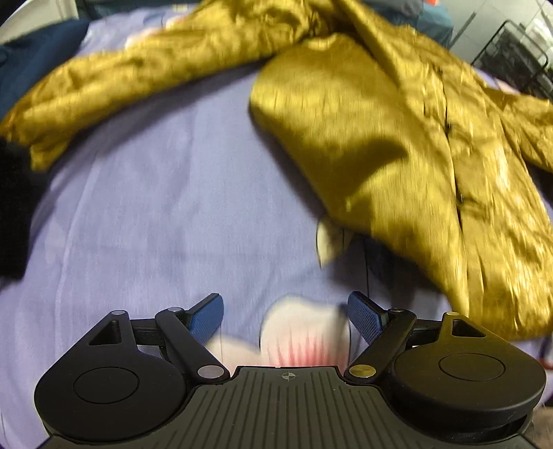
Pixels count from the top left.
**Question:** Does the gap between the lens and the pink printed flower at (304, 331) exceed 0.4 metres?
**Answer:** no

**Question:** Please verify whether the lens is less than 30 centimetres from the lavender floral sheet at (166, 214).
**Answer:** yes

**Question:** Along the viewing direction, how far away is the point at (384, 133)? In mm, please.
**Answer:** About 133 millimetres.

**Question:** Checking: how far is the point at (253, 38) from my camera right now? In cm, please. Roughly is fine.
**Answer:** 20 centimetres or so.

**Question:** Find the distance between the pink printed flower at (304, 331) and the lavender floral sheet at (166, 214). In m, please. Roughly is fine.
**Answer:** About 0.12 metres.

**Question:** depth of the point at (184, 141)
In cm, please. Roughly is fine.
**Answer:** I'd estimate 19 centimetres.

